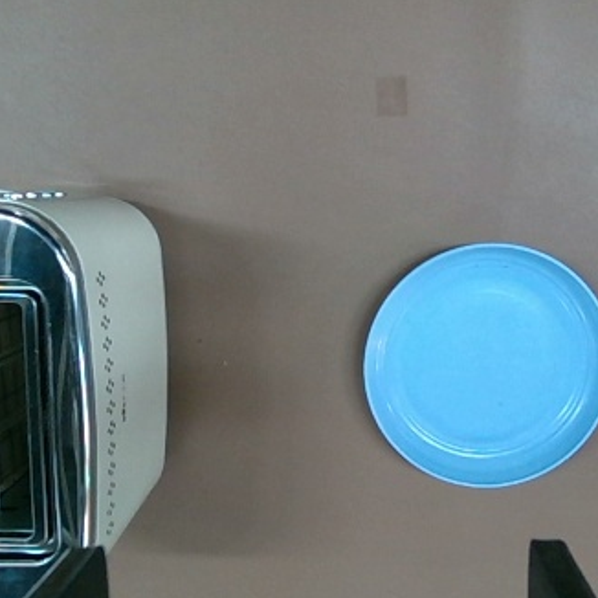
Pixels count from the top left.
**Question:** Hit the toaster sideways toward the farthest side edge of the frame. Which way is that, right or left?
**Answer:** Right

**Question:** Which image direction, right or left, takes a centred tool toward the toaster?
**Answer:** Left

